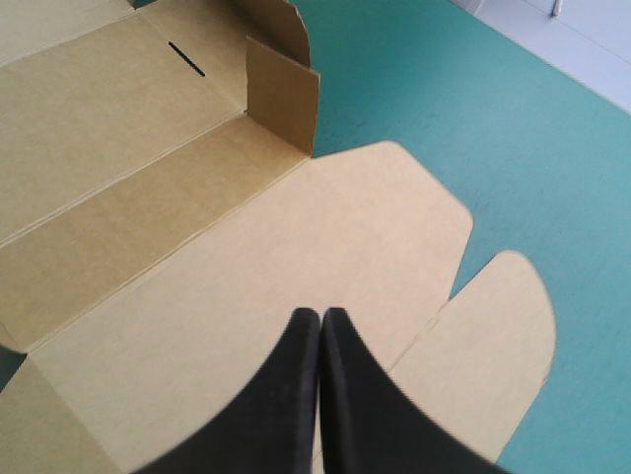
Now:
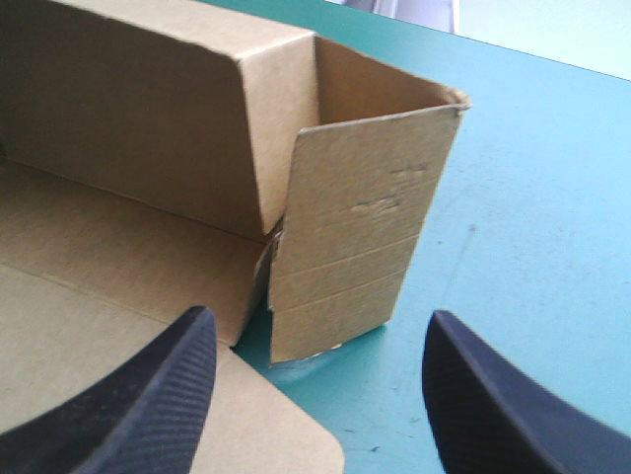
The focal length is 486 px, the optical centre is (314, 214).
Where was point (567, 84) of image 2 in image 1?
out of view
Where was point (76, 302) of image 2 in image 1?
[144, 288]
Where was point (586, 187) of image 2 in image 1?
out of view
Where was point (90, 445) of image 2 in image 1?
on the gripper
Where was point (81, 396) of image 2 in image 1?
on the gripper
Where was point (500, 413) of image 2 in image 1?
on the gripper
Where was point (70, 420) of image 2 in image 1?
on the gripper
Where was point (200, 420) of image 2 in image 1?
on the gripper
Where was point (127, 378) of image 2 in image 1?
on the gripper
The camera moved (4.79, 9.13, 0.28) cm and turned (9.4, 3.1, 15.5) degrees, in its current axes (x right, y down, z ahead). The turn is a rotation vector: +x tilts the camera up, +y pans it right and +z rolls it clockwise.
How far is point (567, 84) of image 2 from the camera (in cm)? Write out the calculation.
Same point in image 1: out of view, so can't triangulate
Estimated depth ≈ 62.0 cm
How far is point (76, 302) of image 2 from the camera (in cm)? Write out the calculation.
Same point in image 1: (144, 288)
Lens distortion: small
With the camera's turn undone = (144, 288) rotated by (-9.4, -3.1, -15.5) degrees = (144, 424)
Parallax in y = 424 − 302 = 122 px
Pixels from centre = 424 − 214 = 210 px
Depth = (focal length × move down − pixels from centre × move ahead) ÷ parallax = (486 × 9.13 − 210 × 0.28) ÷ 122 = (4437.18 − 58.8) ÷ 122 = 4378.38 ÷ 122 = 35.9 cm
